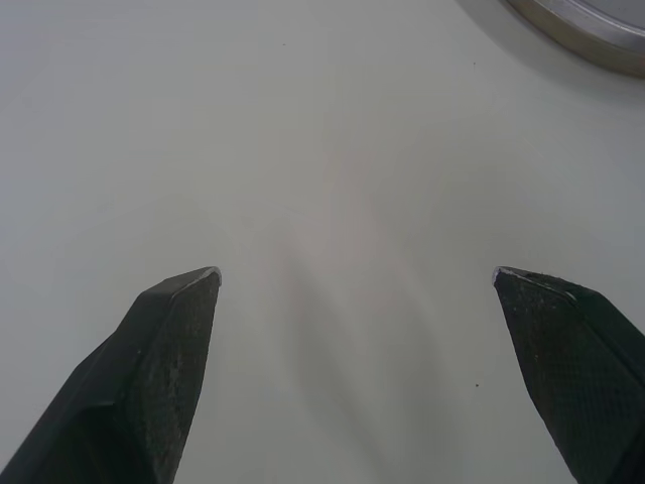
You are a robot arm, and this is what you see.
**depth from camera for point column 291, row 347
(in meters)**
0.156 m.

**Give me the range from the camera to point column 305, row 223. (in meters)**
0.168 m.

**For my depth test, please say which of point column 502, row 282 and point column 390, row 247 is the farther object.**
Point column 390, row 247.

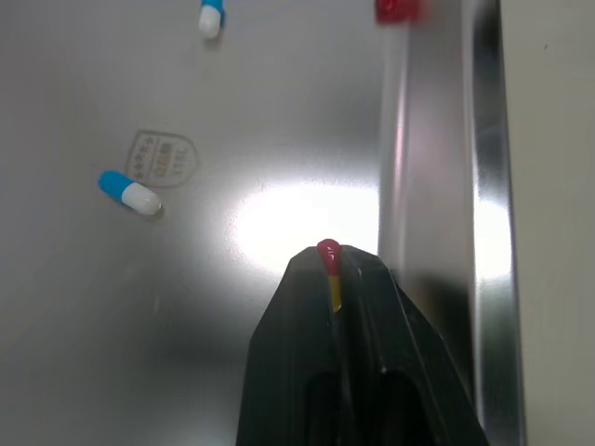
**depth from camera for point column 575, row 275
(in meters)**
0.113 m.

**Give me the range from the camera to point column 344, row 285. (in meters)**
0.089 m.

